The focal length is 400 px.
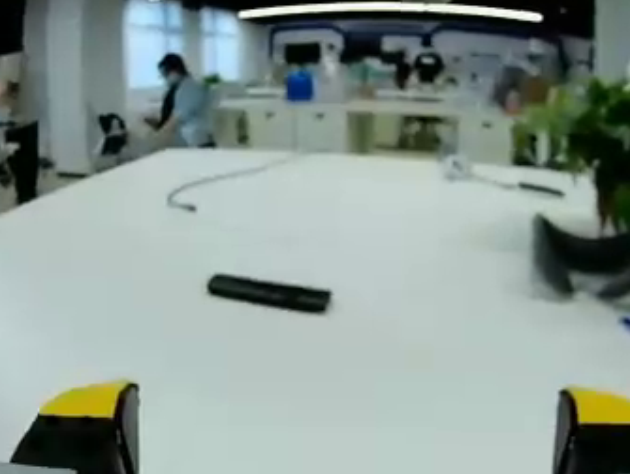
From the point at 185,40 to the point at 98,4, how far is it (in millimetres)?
1457

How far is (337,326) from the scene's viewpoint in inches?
15.87

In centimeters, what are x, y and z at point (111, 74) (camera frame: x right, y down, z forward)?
(-232.5, -176.0, 378.6)

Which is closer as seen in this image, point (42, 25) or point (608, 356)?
point (608, 356)

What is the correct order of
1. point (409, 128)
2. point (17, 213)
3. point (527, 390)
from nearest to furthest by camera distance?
1. point (527, 390)
2. point (17, 213)
3. point (409, 128)

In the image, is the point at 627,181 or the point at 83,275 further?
the point at 83,275

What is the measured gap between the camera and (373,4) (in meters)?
4.21

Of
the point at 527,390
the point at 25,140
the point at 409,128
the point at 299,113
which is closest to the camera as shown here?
the point at 527,390

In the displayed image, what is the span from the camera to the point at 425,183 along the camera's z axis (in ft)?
2.91

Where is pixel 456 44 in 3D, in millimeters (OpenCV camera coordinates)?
(1664, -2281, 4115)

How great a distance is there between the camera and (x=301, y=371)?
34.2cm

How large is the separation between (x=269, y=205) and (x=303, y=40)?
14.588 ft

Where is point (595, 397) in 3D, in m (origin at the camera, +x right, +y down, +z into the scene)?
(0.078, 0.049, 0.086)

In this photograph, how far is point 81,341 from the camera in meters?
0.36

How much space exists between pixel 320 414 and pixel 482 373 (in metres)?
0.15

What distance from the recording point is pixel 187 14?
4.56m

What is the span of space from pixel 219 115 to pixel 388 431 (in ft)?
10.61

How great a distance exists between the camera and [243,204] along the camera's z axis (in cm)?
76.6

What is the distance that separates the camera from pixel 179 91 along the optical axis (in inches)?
103.35

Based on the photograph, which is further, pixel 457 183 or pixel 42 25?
pixel 42 25

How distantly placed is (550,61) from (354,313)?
4.34m

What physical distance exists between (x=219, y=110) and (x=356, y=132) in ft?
3.67

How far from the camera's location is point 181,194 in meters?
0.83
